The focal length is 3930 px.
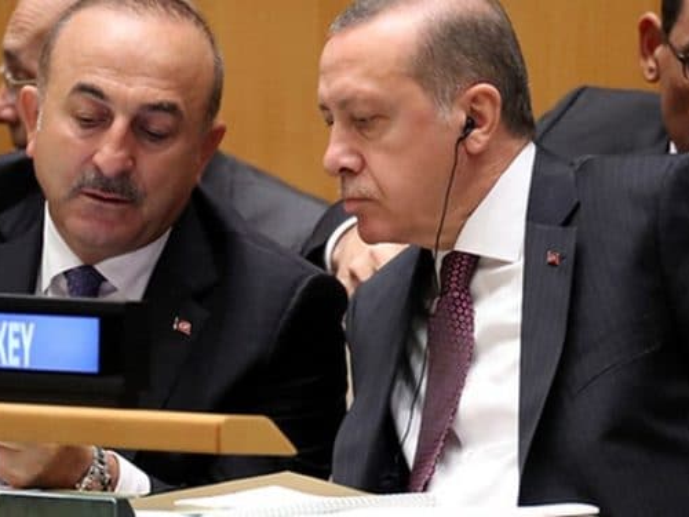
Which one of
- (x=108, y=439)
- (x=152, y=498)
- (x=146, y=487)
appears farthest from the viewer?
(x=146, y=487)

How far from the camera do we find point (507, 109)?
536 cm

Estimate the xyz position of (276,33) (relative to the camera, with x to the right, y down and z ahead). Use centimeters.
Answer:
(-17, -55, 958)

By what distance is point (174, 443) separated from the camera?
10.6ft

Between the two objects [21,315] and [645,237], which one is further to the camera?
[645,237]

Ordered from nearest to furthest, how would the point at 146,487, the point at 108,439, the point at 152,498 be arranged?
the point at 108,439 < the point at 152,498 < the point at 146,487

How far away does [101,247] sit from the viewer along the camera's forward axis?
595 cm

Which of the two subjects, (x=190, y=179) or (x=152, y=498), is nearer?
(x=152, y=498)

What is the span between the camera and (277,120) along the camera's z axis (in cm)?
963

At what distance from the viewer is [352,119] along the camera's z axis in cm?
526

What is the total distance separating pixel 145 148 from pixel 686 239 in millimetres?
1237

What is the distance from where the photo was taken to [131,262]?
19.8ft

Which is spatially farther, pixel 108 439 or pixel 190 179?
pixel 190 179

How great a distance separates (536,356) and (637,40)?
145 inches

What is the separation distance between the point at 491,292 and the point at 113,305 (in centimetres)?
196

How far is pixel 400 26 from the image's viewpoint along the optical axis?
5262 millimetres

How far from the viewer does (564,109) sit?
784cm

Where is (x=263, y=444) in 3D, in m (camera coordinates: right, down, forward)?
(-0.07, 0.15, 3.27)

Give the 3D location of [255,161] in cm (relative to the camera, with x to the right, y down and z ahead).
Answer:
(-22, -24, 974)

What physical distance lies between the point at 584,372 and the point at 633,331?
0.08 metres

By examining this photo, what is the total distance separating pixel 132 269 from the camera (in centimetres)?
603

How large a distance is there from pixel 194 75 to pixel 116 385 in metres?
2.63

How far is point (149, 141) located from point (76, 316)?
2575mm
